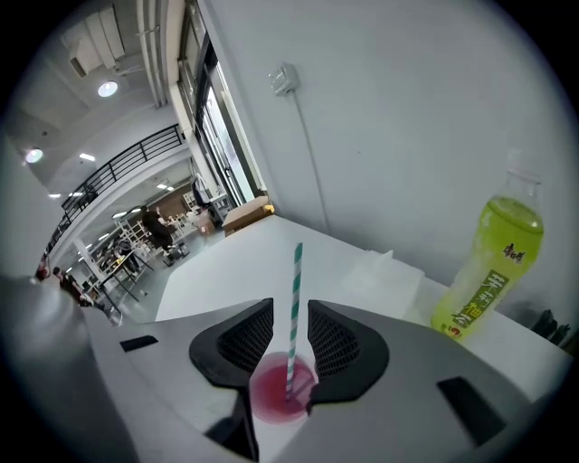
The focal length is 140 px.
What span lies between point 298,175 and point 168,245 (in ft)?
12.663

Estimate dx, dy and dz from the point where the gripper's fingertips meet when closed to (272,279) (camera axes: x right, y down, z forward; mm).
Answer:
(-34, 62, 201)

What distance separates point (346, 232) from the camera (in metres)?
0.482

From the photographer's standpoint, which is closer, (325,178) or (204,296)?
(204,296)

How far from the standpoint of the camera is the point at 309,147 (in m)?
0.414

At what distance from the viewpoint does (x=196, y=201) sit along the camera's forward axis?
329.4 centimetres

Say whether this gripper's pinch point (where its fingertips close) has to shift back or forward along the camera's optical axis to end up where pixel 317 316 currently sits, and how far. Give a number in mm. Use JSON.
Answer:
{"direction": "back", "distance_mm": 18}

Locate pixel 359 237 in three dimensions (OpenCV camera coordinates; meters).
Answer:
(0.241, 0.023, 0.445)

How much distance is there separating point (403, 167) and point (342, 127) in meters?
0.184

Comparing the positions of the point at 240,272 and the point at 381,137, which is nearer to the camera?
the point at 381,137

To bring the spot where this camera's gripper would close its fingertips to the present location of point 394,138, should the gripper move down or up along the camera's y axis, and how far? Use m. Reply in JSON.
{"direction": "up", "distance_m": 0.254}

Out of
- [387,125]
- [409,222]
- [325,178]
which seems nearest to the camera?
[387,125]

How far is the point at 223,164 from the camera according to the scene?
207.4 centimetres

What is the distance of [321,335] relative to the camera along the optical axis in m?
0.084

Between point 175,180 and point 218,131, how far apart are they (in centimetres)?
314.1

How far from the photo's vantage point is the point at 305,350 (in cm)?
15.6

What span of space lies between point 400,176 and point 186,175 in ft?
16.849

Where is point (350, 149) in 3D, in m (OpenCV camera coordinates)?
(0.162, -0.218, 0.317)

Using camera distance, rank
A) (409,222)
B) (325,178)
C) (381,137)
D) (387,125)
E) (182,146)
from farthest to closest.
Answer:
(182,146) → (325,178) → (409,222) → (381,137) → (387,125)

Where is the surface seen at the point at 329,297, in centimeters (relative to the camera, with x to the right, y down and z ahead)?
(6.8, 11.6, 21.7)

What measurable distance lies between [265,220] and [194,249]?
116.74 inches

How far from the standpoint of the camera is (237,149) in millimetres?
1392

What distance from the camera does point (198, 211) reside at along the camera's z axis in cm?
369.5

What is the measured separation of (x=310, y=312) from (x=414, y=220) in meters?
0.354

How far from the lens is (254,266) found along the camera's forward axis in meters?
0.379

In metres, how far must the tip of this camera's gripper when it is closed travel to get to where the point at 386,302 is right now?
0.179

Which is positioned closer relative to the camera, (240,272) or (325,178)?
(240,272)
